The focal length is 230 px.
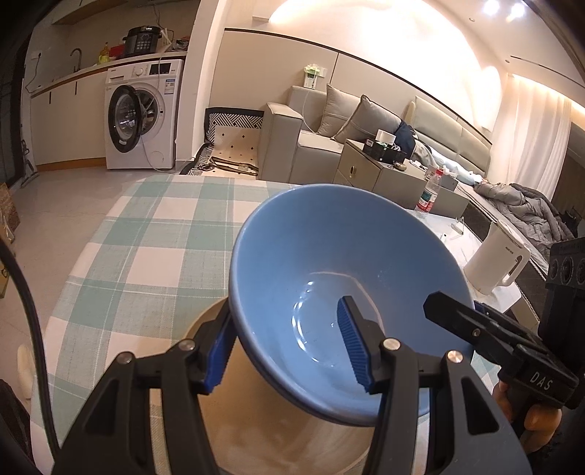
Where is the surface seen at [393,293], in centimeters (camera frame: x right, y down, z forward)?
(9.0, 4.4, 17.7)

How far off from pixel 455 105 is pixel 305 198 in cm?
315.8

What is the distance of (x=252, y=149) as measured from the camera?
2000 mm

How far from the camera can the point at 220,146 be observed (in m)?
1.922

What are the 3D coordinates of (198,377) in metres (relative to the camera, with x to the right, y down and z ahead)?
(-0.033, 0.048, 0.064)

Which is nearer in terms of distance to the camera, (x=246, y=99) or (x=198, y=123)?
(x=198, y=123)

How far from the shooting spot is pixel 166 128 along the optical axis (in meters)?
1.247

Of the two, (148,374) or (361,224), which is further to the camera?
(361,224)

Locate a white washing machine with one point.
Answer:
(143,116)

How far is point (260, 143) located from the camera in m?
1.686

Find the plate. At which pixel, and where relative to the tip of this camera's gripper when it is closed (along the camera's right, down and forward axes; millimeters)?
(274,431), offset (-13, 127, 10)

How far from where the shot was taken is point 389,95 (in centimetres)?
177.0

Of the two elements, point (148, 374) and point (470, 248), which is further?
point (470, 248)

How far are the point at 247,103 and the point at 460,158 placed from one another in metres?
2.643

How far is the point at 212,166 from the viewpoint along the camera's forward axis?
1623 mm

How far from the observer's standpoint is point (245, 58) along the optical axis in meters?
1.428

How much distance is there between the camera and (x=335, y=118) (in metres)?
1.623

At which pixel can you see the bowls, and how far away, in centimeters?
[329, 292], 18.1 centimeters

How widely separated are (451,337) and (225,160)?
1.927 metres

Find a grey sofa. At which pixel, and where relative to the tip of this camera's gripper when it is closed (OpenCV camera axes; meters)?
(329,135), offset (0.326, -0.939, 1.580)

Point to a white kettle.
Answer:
(497, 262)

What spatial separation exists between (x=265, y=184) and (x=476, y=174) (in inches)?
135.83
